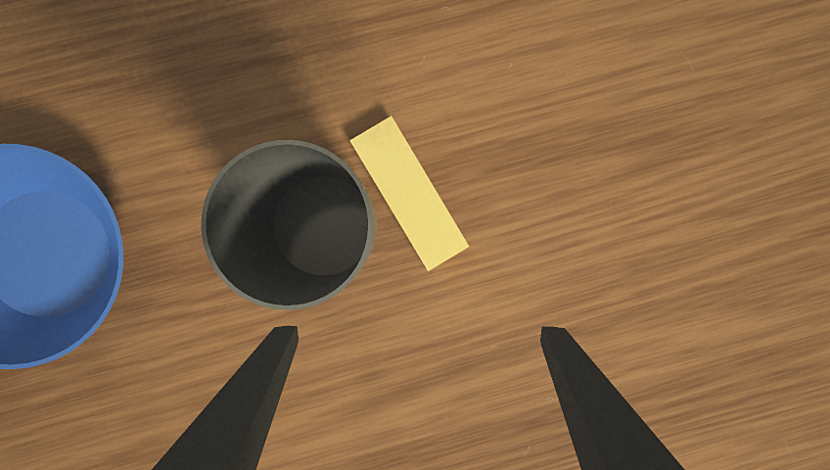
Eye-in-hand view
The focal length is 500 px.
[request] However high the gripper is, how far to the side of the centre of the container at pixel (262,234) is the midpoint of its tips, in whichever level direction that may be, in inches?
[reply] Around 2.1 inches.
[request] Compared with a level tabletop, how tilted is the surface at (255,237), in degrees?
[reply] Around 88°.
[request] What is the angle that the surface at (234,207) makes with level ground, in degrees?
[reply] Around 89°.
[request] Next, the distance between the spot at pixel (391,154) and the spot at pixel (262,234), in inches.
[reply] Around 2.8 inches.
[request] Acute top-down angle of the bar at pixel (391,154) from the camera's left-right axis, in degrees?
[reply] Around 59°.
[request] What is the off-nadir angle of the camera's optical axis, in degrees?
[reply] Around 2°.
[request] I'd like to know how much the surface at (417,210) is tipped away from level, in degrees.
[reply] Around 0°.
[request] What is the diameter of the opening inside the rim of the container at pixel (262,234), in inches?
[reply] Around 2.1 inches.
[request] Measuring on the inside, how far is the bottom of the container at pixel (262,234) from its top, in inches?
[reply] Around 3.2 inches.
